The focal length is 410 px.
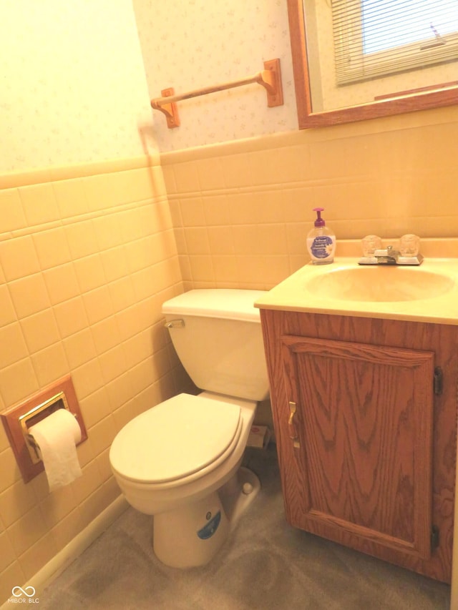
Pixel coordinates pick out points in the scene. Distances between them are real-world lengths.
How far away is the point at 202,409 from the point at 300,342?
492 mm

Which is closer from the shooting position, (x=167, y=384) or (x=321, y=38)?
(x=321, y=38)

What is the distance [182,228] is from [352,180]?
0.71 meters

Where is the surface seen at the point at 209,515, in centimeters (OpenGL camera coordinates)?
(-6, -68, -134)

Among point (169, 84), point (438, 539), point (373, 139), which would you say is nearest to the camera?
point (438, 539)

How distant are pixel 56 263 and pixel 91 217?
210 millimetres

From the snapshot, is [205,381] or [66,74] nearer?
[66,74]

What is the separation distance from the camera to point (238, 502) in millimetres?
1521

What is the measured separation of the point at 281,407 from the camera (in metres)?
1.17

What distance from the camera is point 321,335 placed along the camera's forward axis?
1.03 metres

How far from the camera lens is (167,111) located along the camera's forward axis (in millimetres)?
1535

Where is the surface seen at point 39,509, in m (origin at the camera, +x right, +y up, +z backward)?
(-0.60, -0.64, -1.30)

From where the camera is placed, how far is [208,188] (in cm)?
157

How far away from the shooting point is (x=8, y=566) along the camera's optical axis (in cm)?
122

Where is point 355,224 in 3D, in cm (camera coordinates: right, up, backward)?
(41, 26, -135)

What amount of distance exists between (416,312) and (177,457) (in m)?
0.75

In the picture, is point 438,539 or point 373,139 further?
point 373,139

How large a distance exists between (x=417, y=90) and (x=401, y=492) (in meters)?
1.07

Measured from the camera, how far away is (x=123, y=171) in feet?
4.91

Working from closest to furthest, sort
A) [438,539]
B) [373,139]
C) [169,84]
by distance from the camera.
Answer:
[438,539], [373,139], [169,84]

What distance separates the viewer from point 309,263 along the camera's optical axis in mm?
1370

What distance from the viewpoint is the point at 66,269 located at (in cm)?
133

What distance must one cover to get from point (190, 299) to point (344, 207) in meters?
0.64
